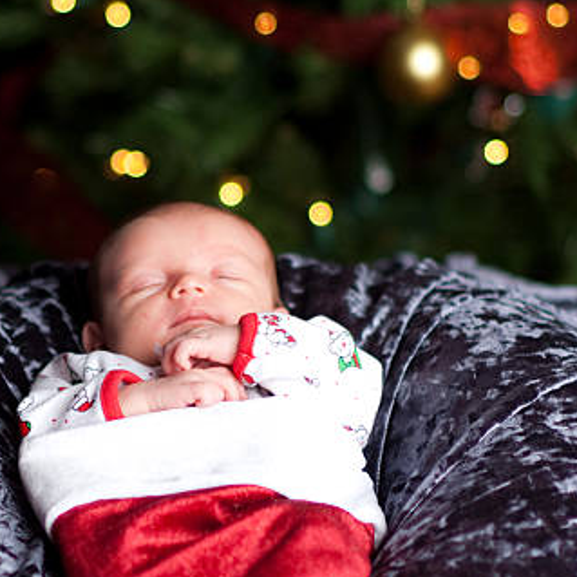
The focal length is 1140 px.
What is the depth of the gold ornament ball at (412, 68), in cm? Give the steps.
Endpoints: (416, 26), (417, 102)
True span ~ 16.3 cm
Span in pixels = sqrt((417 - 416)**2 + (102 - 26)**2) = 76 px
Depth = focal length * true span / span in pixels = 1140 * 16.3 / 76 = 244.5 cm
